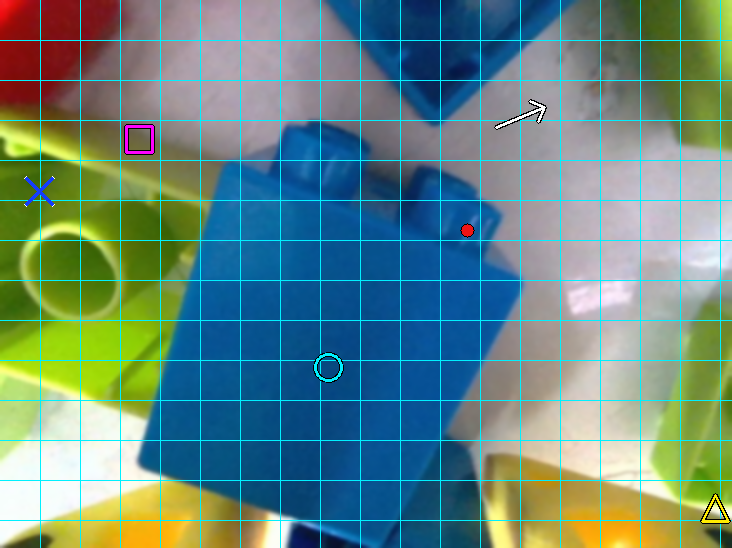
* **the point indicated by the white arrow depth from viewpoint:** 0.074 m
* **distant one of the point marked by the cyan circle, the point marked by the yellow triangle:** The point marked by the yellow triangle
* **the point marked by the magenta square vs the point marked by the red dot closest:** The point marked by the red dot
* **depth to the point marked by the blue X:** 0.074 m
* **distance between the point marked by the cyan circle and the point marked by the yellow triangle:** 0.089 m
